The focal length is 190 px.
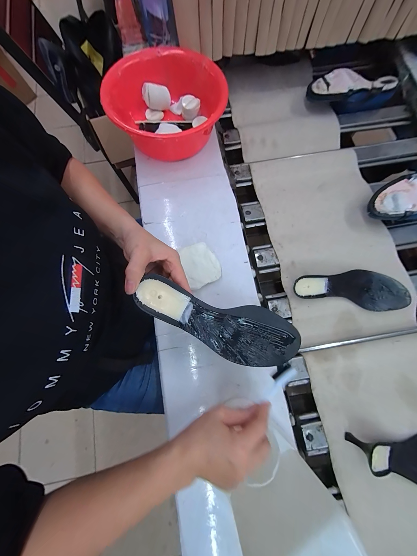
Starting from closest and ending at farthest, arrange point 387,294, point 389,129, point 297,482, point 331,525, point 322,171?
point 331,525, point 297,482, point 387,294, point 322,171, point 389,129

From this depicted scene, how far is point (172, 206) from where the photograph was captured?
19.03 inches

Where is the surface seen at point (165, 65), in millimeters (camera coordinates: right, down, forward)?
(-111, -551, 493)

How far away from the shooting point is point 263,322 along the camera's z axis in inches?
12.71

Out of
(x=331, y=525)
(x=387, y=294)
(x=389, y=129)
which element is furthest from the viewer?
(x=389, y=129)

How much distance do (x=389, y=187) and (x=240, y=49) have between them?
0.527 meters

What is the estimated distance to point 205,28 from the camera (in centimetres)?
45.6

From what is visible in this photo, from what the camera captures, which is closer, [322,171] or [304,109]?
[322,171]

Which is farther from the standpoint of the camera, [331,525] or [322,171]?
[322,171]

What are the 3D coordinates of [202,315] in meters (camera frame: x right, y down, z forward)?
(-0.009, 0.059, 0.293)

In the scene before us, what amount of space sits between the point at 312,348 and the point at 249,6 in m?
0.795

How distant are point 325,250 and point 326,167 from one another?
249 mm

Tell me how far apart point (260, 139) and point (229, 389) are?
69.0 centimetres

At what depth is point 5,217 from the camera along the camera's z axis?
17.7cm

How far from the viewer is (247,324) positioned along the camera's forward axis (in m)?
0.318

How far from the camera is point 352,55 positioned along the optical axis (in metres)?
0.597

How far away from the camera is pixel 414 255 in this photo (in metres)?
0.758

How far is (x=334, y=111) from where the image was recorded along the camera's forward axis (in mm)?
584

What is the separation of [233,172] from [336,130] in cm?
36.4

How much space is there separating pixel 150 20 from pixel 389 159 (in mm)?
754

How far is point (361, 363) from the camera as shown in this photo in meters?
0.425

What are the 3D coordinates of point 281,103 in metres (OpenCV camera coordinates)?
(0.239, -0.573, 0.623)
